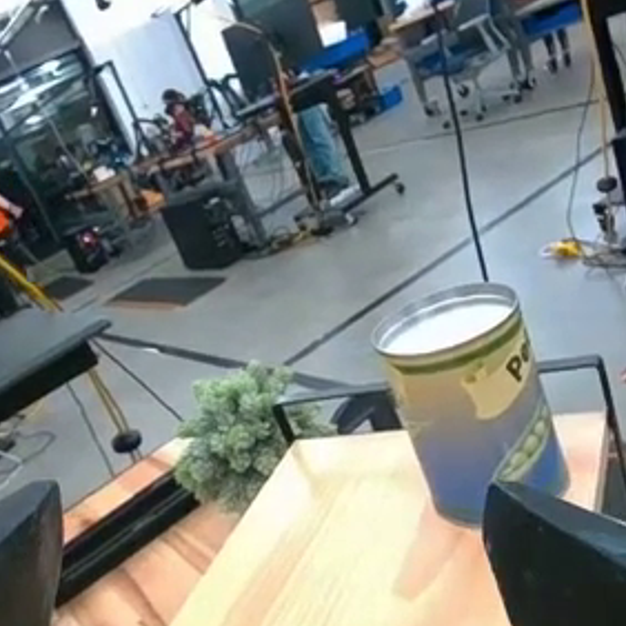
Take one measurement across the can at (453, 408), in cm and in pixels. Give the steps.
Actual size ≈ 6.0 cm
Opposite edges: (406, 425), (536, 380)
Size in pixels = sqrt((536 - 406)^2 + (425 - 380)^2) = 138 px
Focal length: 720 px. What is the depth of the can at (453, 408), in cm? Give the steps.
Depth = focal length * actual size / size in pixels = 720 * 6.0 / 138 = 31.3 cm
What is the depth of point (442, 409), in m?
0.319
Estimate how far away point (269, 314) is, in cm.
376.4
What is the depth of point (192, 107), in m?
4.764
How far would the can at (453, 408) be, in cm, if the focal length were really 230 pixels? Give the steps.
Depth = focal length * actual size / size in pixels = 230 * 6.0 / 138 = 10.0 cm
